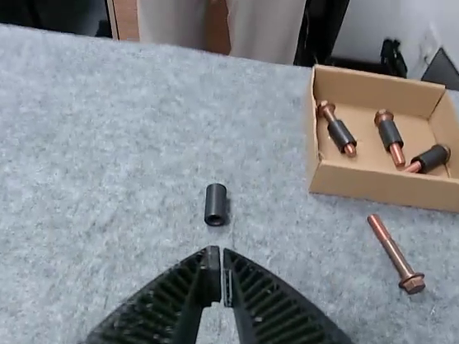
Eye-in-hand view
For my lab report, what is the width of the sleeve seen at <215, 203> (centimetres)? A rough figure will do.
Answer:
2 centimetres
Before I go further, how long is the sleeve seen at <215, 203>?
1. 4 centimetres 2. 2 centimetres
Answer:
1
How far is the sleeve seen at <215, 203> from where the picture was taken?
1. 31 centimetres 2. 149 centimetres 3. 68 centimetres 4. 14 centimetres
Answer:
1
